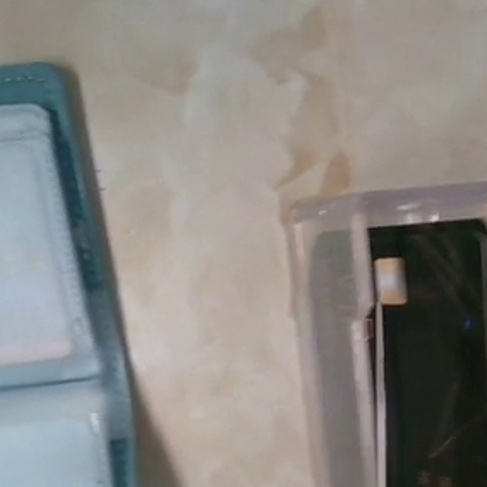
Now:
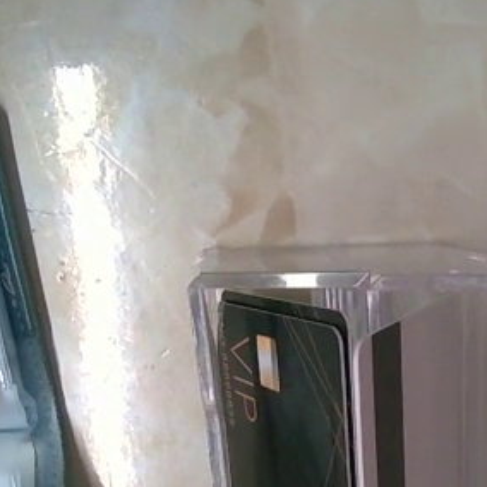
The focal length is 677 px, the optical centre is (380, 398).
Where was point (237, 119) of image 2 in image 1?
[298, 86]
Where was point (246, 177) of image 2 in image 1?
[306, 137]
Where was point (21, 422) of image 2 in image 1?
[95, 370]
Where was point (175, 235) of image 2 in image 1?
[241, 190]
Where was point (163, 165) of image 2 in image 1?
[230, 127]
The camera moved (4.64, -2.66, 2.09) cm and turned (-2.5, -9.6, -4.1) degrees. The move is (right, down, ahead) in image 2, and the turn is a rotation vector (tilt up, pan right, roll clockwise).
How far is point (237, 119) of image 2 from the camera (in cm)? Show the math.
Match in image 1: (298, 86)
Lens distortion: small
Corrected for the turn = (298, 86) rotated by (2.5, 9.6, 4.1) degrees = (435, 49)
Parallax in x = 435 - 237 = 198 px
Pixels from centre = 435 - 380 = 55 px
Depth = (focal length * move right - pixels from centre * move ahead) / parallax = (677 * 4.64 - 55 * 2.09) / 198 = (3141.28 - 114.95) / 198 = 3026.33 / 198 = 15.3 cm
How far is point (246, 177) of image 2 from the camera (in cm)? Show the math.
Match in image 1: (306, 137)
Lens distortion: small
Corrected for the turn = (306, 137) rotated by (2.5, 9.6, 4.1) degrees = (440, 102)
Parallax in x = 440 - 246 = 194 px
Pixels from centre = 440 - 380 = 60 px
Depth = (focal length * move right - pixels from centre * move ahead) / parallax = (677 * 4.64 - 60 * 2.09) / 194 = (3141.28 - 125.4) / 194 = 3015.88 / 194 = 15.5 cm
